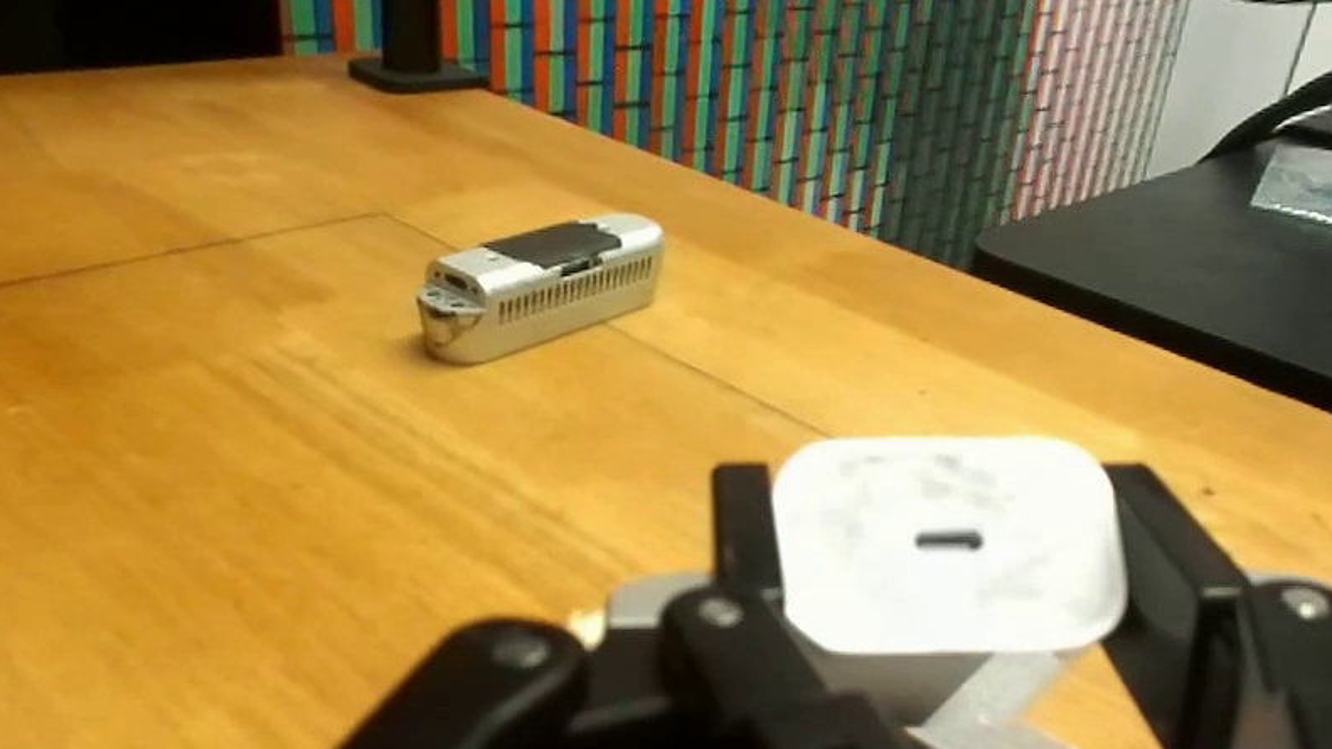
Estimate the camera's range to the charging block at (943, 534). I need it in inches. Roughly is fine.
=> The camera is 6 inches from the charging block at (943, 534).
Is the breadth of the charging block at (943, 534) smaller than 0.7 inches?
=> No
